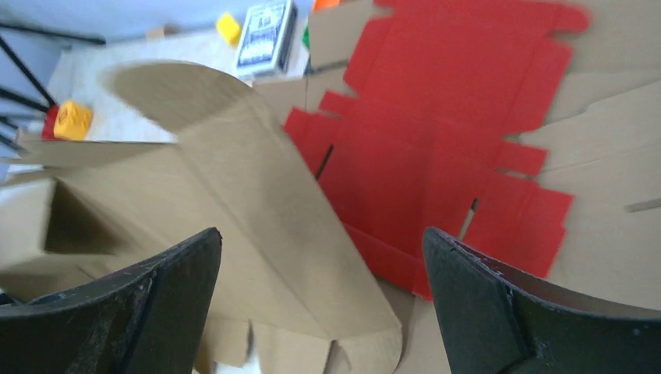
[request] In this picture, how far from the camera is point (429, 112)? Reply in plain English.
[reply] Point (429, 112) sits about 25.4 centimeters away.
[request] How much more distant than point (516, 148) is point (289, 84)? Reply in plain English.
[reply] Roughly 11.0 centimeters farther from the camera.
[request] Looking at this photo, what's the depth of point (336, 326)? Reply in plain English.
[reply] I'd say 23.6 centimeters.
